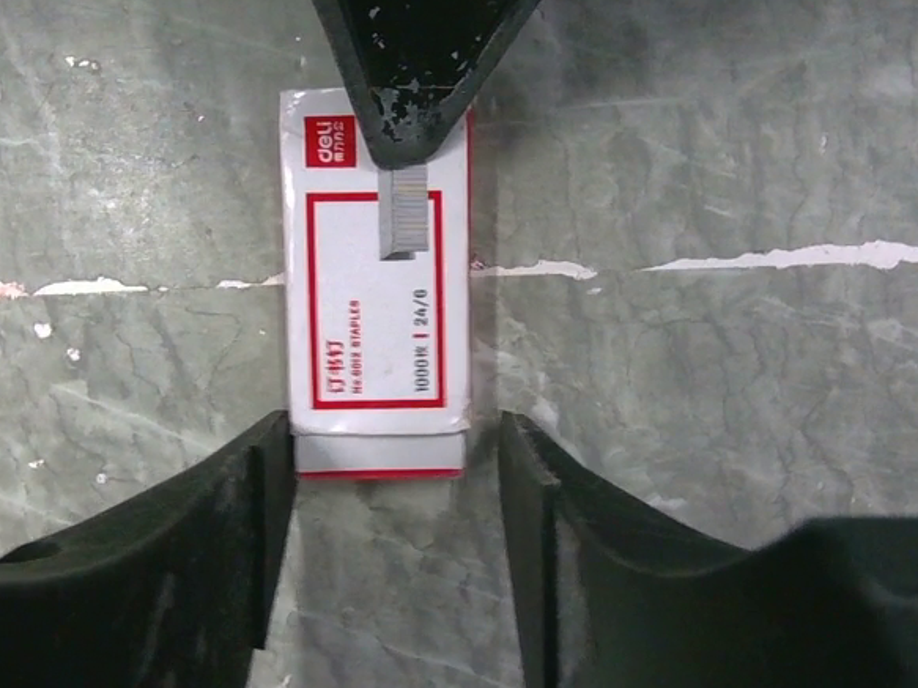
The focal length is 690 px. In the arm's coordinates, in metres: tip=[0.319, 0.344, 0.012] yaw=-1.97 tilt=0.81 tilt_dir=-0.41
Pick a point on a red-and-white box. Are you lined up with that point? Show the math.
Red-and-white box: pixel (375, 312)
Going straight down, the gripper lands at: (397, 430)
Offset right in the image ≈ -0.004 m
Offset up in the image ≈ 0.027 m
Image right, in the arm's axes = (cos(yaw), sin(yaw)) = (cos(-1.97), sin(-1.97)) = (-0.389, -0.921)
Image up, in the arm's axes = (-sin(yaw), cos(yaw)) = (0.921, -0.389)
Move = offset right × image right + offset up × image up = -0.004 × (-0.389, -0.921) + 0.027 × (0.921, -0.389) = (0.026, -0.007) m
Goal = tip + move = (0.319, 0.344) + (0.026, -0.007) = (0.345, 0.337) m
Distance to move = √(0.026² + (-0.007)²) = 0.027 m
Lined up (within 0.02 m)? 0.027 ≥ 0.02, so no
